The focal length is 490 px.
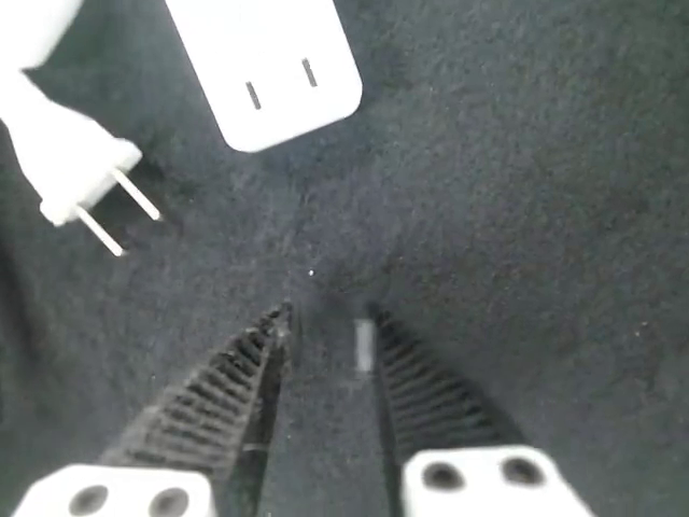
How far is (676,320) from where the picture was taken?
0.136 metres

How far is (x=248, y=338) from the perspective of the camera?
11.3 cm

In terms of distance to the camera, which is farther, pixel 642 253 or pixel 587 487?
pixel 587 487

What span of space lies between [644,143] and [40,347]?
0.166m

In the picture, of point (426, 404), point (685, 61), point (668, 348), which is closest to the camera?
point (426, 404)

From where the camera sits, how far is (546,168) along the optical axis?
0.402 feet

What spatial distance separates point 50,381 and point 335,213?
9.3cm

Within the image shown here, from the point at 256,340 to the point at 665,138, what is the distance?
11.1 centimetres

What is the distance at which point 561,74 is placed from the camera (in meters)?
0.116

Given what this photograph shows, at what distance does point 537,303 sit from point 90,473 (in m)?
0.111

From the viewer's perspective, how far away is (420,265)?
12.9 cm

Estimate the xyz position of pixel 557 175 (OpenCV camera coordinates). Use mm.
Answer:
(55, -19, 123)

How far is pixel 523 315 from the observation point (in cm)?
13.4

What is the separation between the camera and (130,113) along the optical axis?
4.58 inches

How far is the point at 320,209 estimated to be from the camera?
0.407 feet

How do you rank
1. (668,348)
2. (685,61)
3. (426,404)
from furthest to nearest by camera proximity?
(668,348) > (685,61) > (426,404)

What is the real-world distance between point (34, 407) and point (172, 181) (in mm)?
78

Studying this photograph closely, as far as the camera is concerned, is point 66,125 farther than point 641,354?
No

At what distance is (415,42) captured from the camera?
113 millimetres

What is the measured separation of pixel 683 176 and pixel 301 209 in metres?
0.097

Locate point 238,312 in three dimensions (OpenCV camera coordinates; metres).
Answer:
(-0.027, 0.017, 0.132)

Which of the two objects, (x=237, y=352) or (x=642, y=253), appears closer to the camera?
(x=237, y=352)

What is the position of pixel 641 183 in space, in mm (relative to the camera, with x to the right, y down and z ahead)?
(77, -17, 124)
